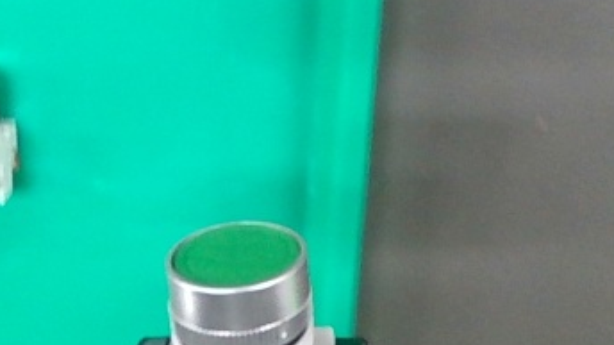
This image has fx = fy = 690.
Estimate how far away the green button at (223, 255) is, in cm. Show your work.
Physical span ~ 2.5 cm
Opposite edges: (173, 262), (300, 246)
Apparent span = sqrt((300 - 173)**2 + (262 - 246)**2) = 128 px
Depth = focal length * physical span / apparent span = 690 * 2.5 / 128 = 13.5 cm
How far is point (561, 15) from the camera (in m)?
0.318
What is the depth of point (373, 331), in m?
0.385
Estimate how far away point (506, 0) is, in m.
0.315
